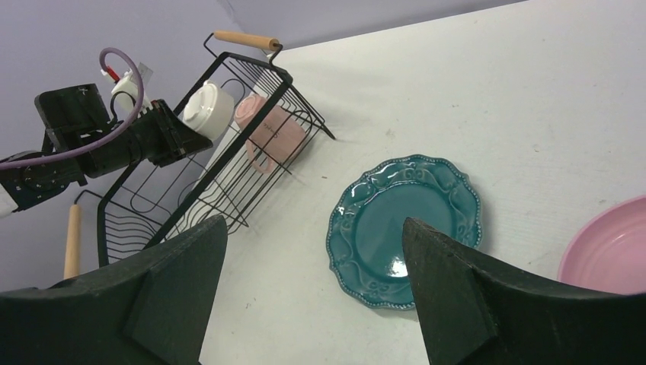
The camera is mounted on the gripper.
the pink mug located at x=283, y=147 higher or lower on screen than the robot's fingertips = Higher.
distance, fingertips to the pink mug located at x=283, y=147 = 45 cm.
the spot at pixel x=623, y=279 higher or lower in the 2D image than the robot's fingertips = Lower.
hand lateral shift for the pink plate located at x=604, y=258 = Right: 26 cm.
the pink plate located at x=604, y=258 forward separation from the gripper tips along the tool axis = 5 cm.
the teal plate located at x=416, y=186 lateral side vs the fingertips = Right.
